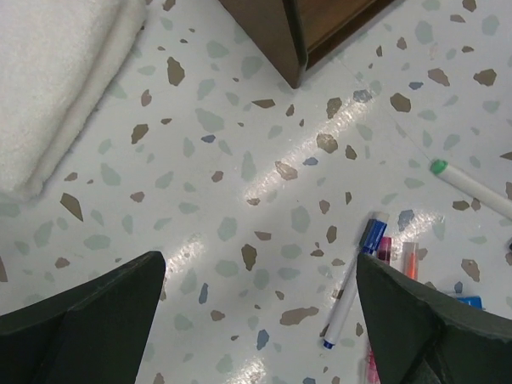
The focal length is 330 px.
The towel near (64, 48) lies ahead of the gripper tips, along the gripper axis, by 0.158 meters.
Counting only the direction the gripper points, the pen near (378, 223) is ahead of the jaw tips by 0.077 meters.
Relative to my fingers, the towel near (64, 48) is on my left.
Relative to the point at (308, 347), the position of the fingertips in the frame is higher.
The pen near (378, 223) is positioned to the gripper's right.
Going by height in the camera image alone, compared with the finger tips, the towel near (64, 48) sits higher.
